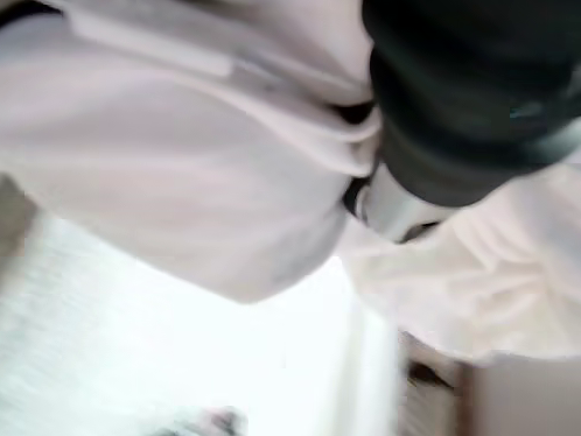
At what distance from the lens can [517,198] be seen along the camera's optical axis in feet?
0.413

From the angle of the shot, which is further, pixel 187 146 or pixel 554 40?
pixel 187 146

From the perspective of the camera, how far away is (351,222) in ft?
0.540

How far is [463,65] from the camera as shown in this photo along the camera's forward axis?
6.6 centimetres

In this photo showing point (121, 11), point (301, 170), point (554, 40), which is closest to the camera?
point (554, 40)

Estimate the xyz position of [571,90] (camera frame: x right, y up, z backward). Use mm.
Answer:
(52, 24, -63)

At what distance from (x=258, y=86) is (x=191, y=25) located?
0.020 metres

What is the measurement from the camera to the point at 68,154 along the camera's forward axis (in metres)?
0.114

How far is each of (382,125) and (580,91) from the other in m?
0.043

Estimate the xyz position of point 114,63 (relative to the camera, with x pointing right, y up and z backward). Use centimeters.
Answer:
(-4.4, 4.0, -10.0)

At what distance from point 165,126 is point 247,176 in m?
0.028

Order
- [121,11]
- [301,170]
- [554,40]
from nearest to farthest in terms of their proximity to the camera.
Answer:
1. [554,40]
2. [121,11]
3. [301,170]

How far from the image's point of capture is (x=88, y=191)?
130 mm

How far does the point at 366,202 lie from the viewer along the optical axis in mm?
128

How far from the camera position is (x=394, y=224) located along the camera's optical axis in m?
0.123

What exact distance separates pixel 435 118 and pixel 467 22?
2.0 cm

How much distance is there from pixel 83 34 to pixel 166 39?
0.017 m

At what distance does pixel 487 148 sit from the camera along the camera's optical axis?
78mm

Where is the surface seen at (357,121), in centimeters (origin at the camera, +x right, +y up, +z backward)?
(2.0, 2.8, -10.7)

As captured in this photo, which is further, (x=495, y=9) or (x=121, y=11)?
(x=121, y=11)

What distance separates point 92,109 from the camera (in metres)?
0.109

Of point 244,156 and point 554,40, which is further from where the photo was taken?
point 244,156
